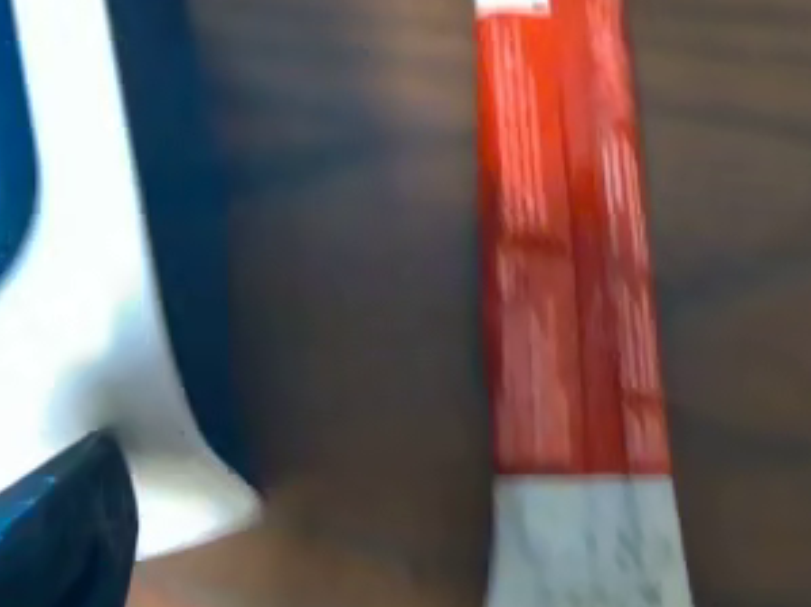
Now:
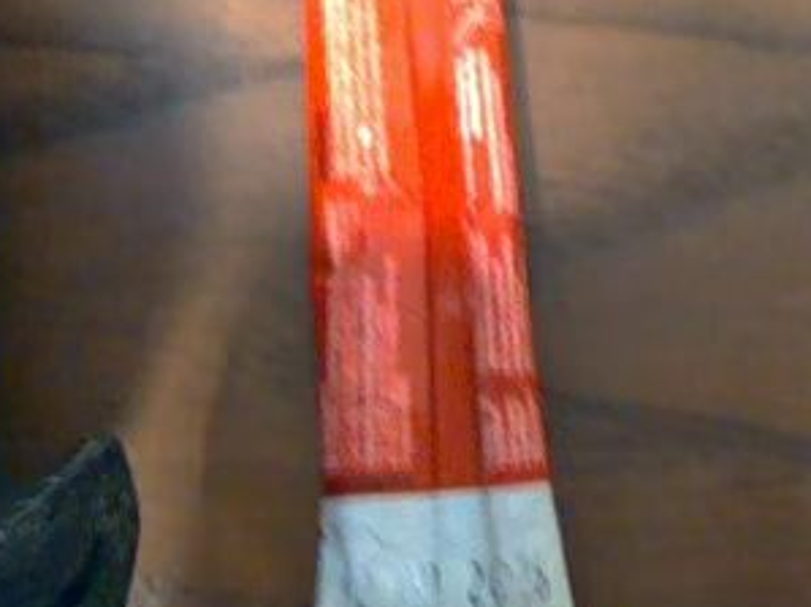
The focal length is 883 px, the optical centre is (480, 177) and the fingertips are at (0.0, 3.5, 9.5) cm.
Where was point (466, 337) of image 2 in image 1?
[612, 362]
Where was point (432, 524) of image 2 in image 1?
[587, 502]
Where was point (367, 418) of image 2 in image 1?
[535, 418]
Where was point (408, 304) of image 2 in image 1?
[564, 334]
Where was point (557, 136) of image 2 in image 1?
[673, 209]
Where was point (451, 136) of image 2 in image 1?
[598, 204]
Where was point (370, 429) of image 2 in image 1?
[538, 427]
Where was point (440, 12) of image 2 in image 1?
[588, 103]
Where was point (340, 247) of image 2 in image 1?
[508, 286]
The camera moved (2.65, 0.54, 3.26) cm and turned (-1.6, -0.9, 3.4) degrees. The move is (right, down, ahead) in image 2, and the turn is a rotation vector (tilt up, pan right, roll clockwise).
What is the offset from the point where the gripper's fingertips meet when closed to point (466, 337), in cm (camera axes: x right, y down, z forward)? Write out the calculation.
Match in image 1: (612, 362)
Lens distortion: small
Without the rotation = (612, 362) rotated by (1.6, 0.9, -3.4) degrees = (635, 328)
Shift in x = 635 − 466 = 169 px
Pixels from centre = 635 − 480 = 155 px
Depth = (focal length × move right − pixels from centre × move ahead) / shift = (883 × 2.65 − 155 × 3.26) / 169 = (2339.95 − 505.3) / 169 = 1834.65 / 169 = 10.9 cm
Right of the camera = (x − centre x) × depth / focal length = (466 − 480) × 10.9 / 883 = -0.2 cm
Down from the camera = (y − centre y) × depth / focal length = (337 − 177) × 10.9 / 883 = 2.0 cm
From the fingertips = (right, down, depth) − fingertips = (-0.2, 2.0, 10.9) − (0.0, 3.5, 9.5) = (-0.2, -1.5, 1.4) cm
Between the fingers? no
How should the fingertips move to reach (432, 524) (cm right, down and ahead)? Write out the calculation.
Match in image 1: (587, 502)
Lens distortion: small
Without the rotation = (587, 502) rotated by (1.6, 0.9, -3.4) degrees = (618, 468)
Shift in x = 618 − 432 = 186 px
Pixels from centre = 618 − 480 = 138 px
Depth = (focal length × move right − pixels from centre × move ahead) / shift = (883 × 2.65 − 138 × 3.26) / 186 = (2339.95 − 449.88) / 186 = 1890.07 / 186 = 10.2 cm
Right of the camera = (x − centre x) × depth / focal length = (432 − 480) × 10.2 / 883 = -0.6 cm
Down from the camera = (y − centre y) × depth / focal length = (524 − 177) × 10.2 / 883 = 4.0 cm
From the fingertips = (right, down, depth) − fingertips = (-0.6, 4.0, 10.2) − (0.0, 3.5, 9.5) = (-0.6, 0.5, 0.7) cm
Between the fingers? yes
